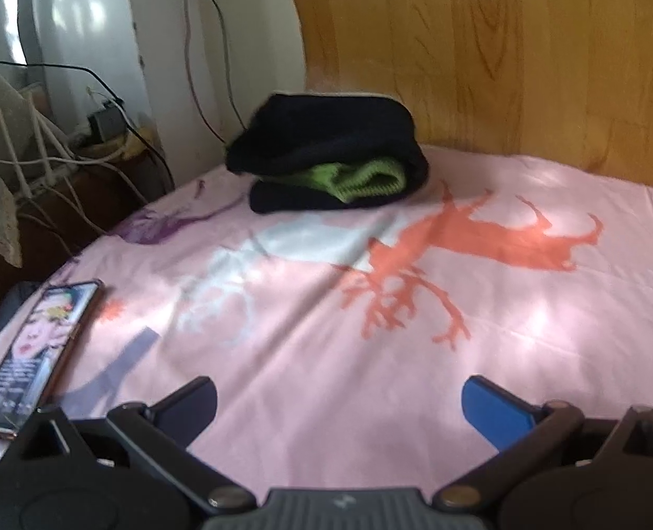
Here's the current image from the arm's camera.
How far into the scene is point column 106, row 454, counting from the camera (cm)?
7.8 centimetres.
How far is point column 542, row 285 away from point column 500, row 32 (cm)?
34.8 centimetres.
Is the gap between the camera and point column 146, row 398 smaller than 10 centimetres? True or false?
False.
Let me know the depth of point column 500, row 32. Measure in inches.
15.2 inches.
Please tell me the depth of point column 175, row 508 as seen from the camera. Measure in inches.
2.0 inches.
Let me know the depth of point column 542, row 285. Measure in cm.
23.0 centimetres.
